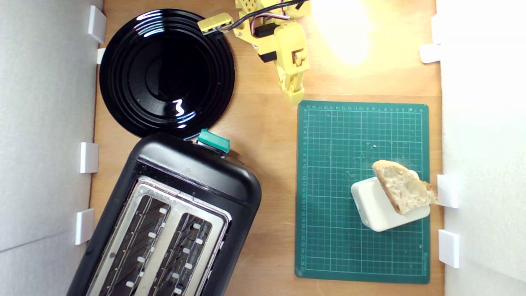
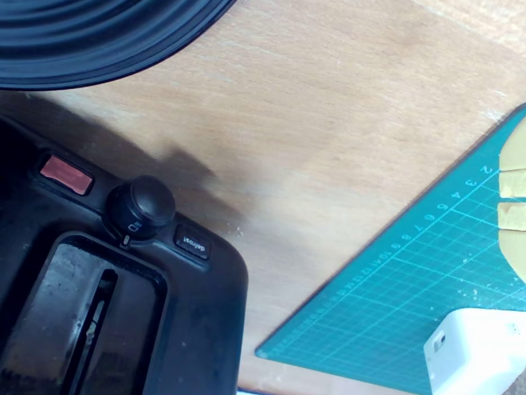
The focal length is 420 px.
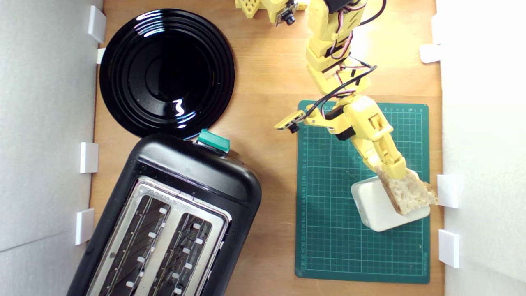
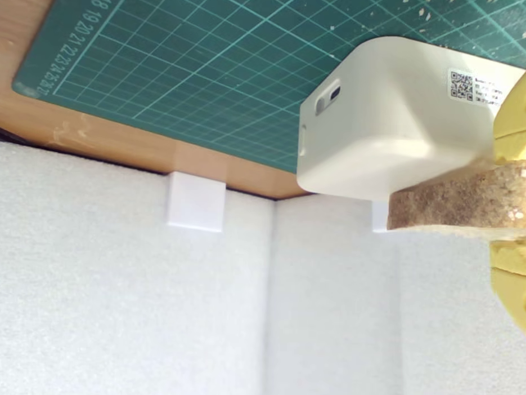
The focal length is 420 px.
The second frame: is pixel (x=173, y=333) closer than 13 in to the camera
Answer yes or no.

Yes.

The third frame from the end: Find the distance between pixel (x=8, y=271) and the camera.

7.8 in.

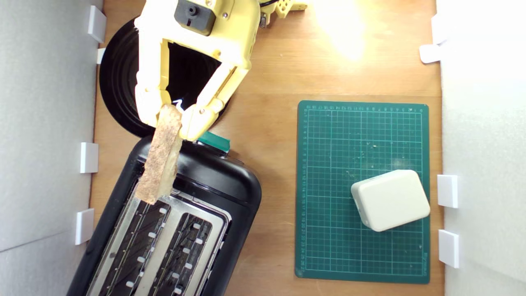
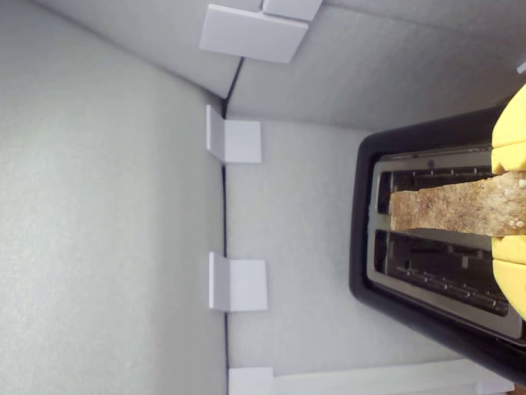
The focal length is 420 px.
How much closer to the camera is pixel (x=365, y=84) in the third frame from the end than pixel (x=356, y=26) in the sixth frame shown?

10.6 in.

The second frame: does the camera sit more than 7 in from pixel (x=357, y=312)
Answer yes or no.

Yes.

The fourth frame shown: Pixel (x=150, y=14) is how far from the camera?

8.3 in.

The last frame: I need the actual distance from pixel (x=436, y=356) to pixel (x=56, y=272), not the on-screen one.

21.9 in.

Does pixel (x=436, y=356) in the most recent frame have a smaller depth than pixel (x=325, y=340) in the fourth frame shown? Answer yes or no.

No.

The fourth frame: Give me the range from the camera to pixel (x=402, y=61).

8.2 in.

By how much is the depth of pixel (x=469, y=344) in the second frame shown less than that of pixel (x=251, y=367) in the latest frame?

7.0 in.

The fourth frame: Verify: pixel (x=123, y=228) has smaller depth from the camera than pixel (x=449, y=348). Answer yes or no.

No.

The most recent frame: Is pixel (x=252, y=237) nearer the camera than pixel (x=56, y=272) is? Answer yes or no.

No.

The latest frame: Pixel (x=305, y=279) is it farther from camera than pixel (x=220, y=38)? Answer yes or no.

Yes.

